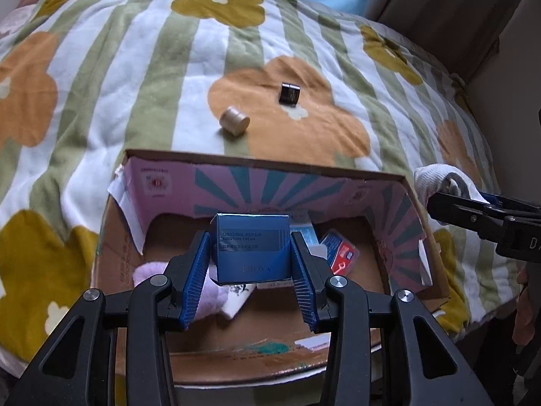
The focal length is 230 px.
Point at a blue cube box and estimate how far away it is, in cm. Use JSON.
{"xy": [249, 246], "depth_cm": 11.0}
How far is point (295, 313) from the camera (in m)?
0.229
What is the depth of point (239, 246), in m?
0.110
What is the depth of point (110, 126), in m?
0.281
